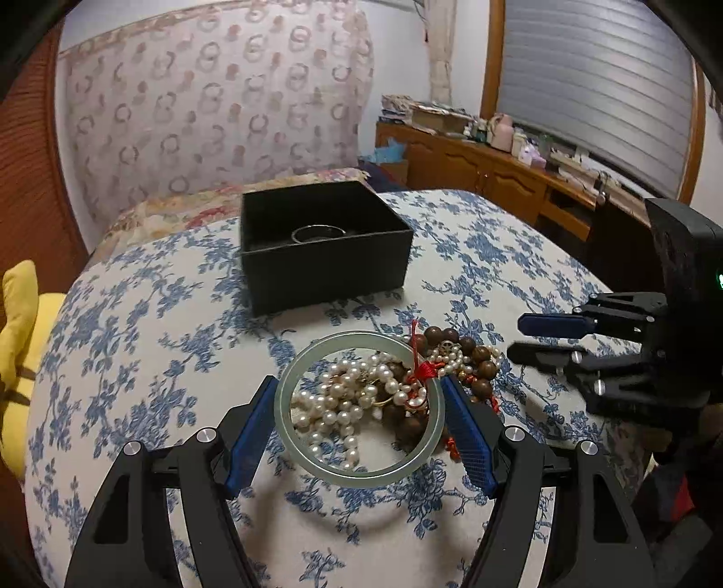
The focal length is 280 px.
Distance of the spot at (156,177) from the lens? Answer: approximately 140.0 cm
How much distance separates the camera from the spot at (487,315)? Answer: approximately 22.5 cm
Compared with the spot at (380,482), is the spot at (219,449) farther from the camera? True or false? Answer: false
